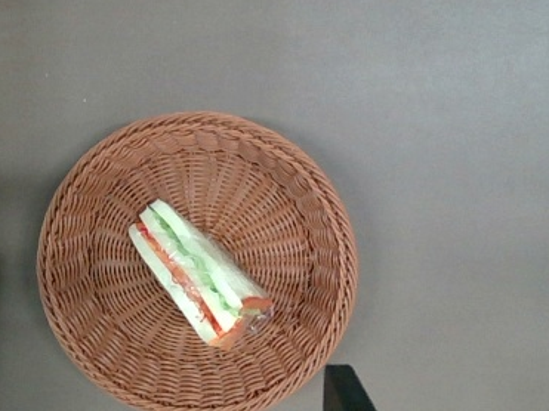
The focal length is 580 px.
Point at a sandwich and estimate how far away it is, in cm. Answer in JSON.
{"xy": [200, 274], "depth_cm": 48.4}
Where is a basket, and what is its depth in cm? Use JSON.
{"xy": [96, 308], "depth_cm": 56.7}
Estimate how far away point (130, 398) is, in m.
0.54
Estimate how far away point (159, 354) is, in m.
0.58
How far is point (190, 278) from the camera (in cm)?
48.4
